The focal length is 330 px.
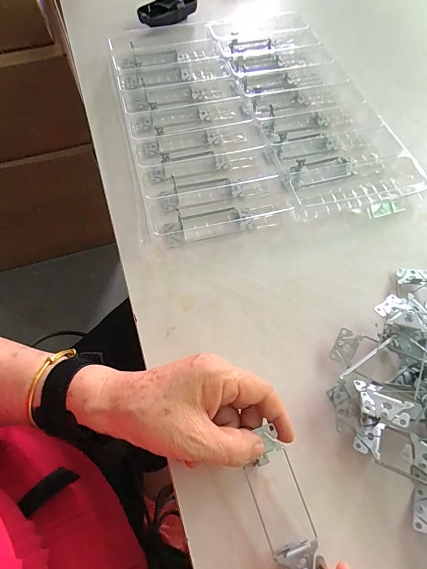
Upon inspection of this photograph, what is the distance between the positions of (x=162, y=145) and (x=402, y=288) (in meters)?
0.34

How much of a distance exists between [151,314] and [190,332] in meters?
0.05

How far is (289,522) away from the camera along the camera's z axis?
0.25m

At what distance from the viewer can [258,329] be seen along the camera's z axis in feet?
1.08

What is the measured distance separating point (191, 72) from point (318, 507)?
1.938 ft

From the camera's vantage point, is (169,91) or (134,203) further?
(169,91)

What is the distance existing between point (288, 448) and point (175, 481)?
0.10 metres

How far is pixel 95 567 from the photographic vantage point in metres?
0.28

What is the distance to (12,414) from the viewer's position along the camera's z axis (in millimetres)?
264

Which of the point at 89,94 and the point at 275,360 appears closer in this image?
the point at 275,360

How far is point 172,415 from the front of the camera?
0.733 ft

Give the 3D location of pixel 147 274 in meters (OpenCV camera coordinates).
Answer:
(-0.072, -0.010, 0.359)

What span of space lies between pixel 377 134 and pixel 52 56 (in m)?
0.70

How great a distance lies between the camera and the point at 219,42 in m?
0.53

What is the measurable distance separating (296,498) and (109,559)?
7.27 inches

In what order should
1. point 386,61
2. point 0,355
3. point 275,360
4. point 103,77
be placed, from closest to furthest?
point 0,355
point 275,360
point 103,77
point 386,61

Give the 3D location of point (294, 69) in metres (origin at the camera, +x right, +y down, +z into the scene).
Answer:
(0.125, -0.334, 0.512)

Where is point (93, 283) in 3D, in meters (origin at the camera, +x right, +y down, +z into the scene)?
(-0.459, -0.002, 1.256)

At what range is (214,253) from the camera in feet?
1.22

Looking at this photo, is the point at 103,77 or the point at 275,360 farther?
the point at 103,77

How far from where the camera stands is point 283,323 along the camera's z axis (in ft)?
1.09

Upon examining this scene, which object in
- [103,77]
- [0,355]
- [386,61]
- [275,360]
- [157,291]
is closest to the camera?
[0,355]

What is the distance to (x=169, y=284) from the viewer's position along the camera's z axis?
1.158ft
